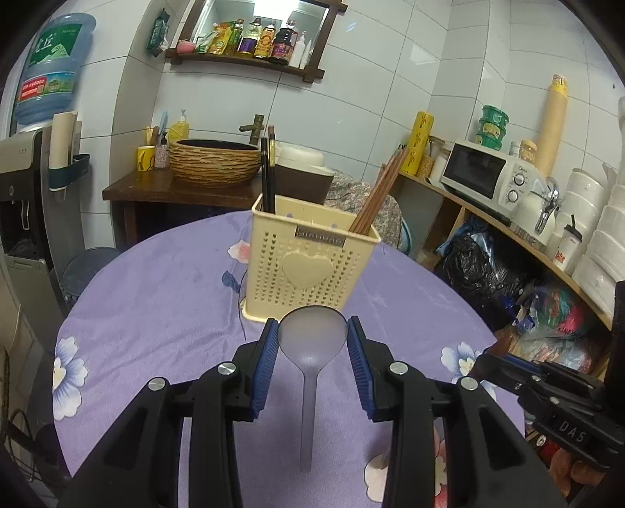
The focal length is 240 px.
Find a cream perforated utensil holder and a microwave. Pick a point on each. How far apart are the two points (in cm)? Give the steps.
Cream perforated utensil holder: pixel (304, 254), depth ≈ 25.6 cm
Microwave: pixel (489, 179), depth ≈ 73.0 cm
Offset across the image ≈ 79.0 cm
Depth offset = 73.0 - 25.6 = 47.4 cm
Distance = √(offset across the image² + depth offset²) = √(79.0² + 47.4²) = 92.1 cm
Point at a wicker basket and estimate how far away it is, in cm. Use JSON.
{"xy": [207, 163], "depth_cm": 66.0}
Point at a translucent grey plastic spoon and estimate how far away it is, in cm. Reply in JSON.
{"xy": [311, 334], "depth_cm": 11.7}
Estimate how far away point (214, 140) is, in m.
0.898
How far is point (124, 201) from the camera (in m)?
0.610
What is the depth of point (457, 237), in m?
0.765
